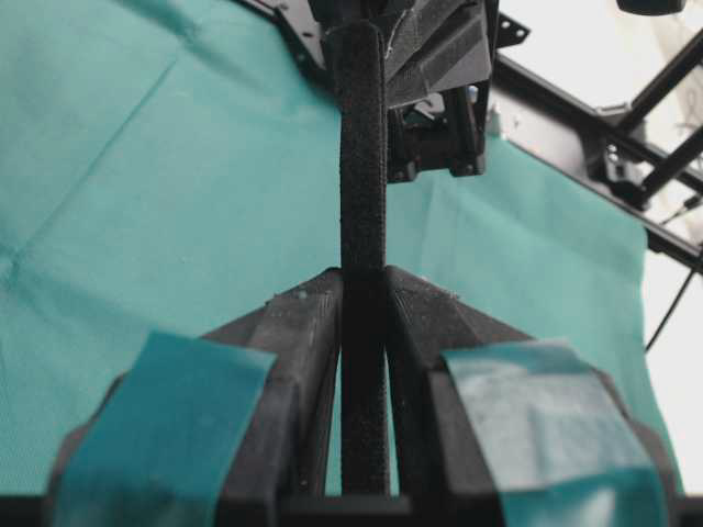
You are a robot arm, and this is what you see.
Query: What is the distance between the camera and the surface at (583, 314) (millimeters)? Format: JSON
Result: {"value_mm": 637}
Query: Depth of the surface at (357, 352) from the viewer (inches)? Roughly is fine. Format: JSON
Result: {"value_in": 6}
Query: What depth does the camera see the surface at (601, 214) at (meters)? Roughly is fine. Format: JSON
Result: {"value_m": 0.78}
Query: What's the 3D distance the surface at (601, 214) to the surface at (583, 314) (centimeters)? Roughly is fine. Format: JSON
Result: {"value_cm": 19}
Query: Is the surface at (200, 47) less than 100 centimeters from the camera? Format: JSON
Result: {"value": true}
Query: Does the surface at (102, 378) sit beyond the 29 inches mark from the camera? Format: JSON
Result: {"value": false}
